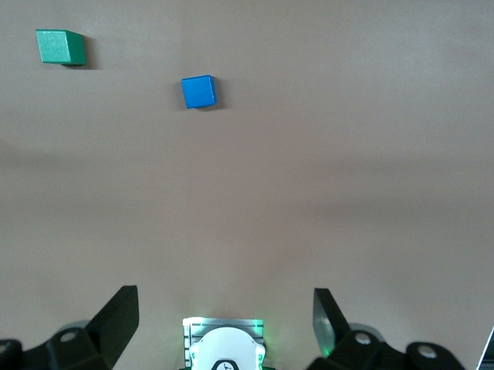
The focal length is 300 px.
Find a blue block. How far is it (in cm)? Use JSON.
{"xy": [199, 94], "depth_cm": 51.0}
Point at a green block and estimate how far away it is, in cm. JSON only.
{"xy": [60, 46], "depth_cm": 47.5}
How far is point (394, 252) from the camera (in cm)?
65.9
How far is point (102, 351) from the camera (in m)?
0.114
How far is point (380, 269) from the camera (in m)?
0.672
